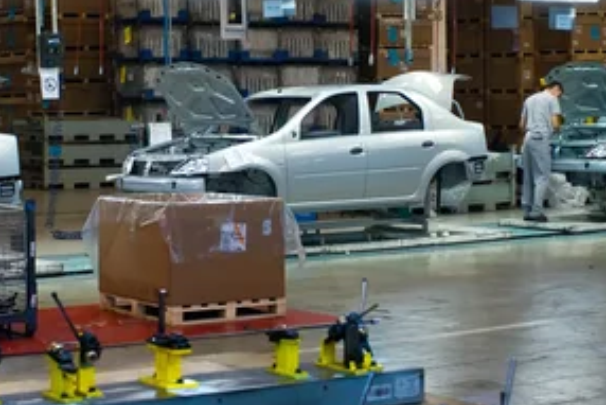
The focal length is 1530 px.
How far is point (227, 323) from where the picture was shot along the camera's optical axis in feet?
31.8

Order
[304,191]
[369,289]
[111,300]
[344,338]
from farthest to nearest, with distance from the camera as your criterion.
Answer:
[304,191], [369,289], [111,300], [344,338]

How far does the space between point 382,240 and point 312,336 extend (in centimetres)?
659

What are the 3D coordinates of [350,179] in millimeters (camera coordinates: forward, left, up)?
(15254, -470, 232)

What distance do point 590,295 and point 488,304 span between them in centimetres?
98

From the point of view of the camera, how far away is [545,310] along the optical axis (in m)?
11.3

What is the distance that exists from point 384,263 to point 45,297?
12.3ft

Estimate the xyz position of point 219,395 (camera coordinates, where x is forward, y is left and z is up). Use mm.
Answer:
(5688, 310, -711)

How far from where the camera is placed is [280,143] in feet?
48.9

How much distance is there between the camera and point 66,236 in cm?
1531

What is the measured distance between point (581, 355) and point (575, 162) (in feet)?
29.8

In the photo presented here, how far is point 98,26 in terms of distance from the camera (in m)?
21.4

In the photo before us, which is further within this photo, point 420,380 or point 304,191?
point 304,191

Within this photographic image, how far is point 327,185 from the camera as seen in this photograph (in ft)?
49.7

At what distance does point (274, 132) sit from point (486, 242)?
2.64 metres

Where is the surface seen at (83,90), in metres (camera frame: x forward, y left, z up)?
(21.53, 3.10, 1.59)

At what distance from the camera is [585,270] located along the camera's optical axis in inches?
545

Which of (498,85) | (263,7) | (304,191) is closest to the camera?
(304,191)

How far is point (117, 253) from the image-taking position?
992cm

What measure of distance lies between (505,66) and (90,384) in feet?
64.4

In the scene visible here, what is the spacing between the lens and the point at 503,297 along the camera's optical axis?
12.0m

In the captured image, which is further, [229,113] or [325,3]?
[325,3]

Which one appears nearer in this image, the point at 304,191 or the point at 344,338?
the point at 344,338
